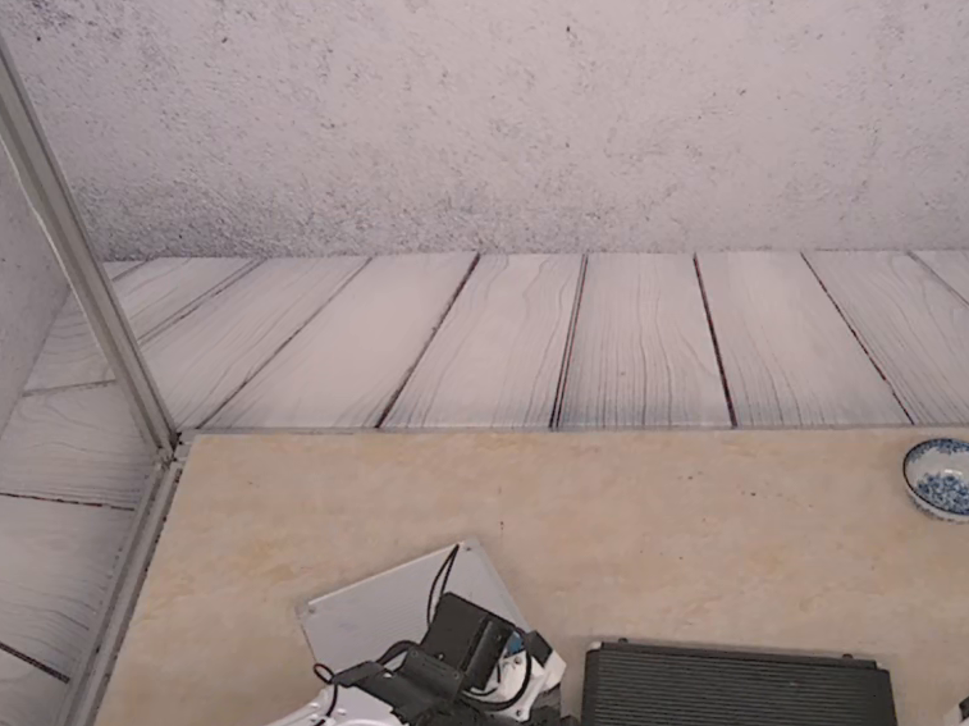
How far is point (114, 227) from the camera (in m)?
1.05
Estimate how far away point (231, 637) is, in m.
1.05
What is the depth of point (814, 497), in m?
1.17
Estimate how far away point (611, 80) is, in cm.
93.3
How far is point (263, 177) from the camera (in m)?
1.01
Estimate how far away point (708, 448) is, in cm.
123.2
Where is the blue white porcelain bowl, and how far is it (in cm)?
(959, 482), 115.7 cm
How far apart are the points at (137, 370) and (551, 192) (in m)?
0.55
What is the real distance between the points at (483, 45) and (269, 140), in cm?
23.9
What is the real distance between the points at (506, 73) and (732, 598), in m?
0.59
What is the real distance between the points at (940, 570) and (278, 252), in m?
0.83
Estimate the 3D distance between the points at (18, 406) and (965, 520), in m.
1.02
